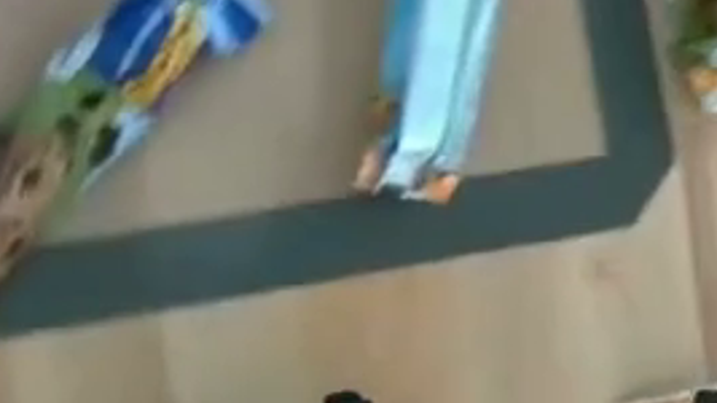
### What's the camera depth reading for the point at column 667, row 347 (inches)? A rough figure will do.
about 11 inches

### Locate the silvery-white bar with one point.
column 444, row 1

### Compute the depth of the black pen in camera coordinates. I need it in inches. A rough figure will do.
no black pen in this image

